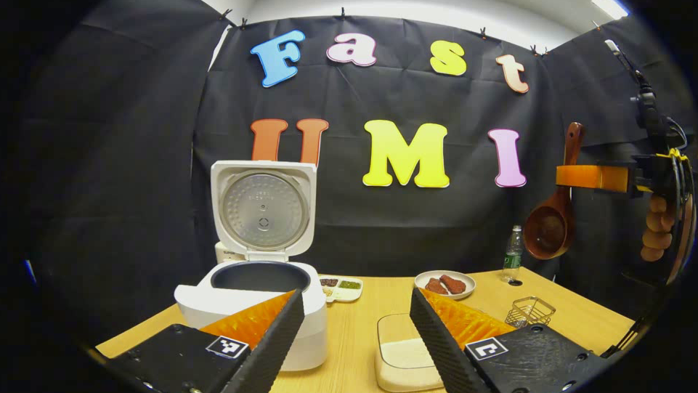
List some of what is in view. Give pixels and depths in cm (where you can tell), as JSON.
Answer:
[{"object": "rice cooker lid", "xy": [264, 208], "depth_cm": 48.1}, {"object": "wooden table", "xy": [346, 391]}]

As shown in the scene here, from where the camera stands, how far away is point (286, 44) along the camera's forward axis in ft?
2.866

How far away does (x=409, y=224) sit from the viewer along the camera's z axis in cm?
88.6

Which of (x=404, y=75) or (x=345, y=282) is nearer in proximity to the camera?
(x=345, y=282)

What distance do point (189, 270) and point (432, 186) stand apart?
1.108 meters

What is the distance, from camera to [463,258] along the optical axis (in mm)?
873

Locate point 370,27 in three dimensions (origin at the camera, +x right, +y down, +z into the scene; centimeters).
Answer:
(8.6, -96.4, 86.9)

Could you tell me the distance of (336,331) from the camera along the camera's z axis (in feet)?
1.444

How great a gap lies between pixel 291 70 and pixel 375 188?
0.715 meters

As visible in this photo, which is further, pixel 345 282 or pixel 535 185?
pixel 535 185

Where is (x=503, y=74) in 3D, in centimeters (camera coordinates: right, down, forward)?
(80.1, -73.7, 85.5)

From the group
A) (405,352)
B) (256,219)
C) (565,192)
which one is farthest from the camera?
(256,219)

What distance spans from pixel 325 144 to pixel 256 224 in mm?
532

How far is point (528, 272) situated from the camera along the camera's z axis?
67.2 centimetres

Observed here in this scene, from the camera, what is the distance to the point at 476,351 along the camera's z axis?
5.8 cm

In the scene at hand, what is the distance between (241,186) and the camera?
45.6 centimetres

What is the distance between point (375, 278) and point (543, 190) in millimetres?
944

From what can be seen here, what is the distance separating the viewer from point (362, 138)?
907 millimetres
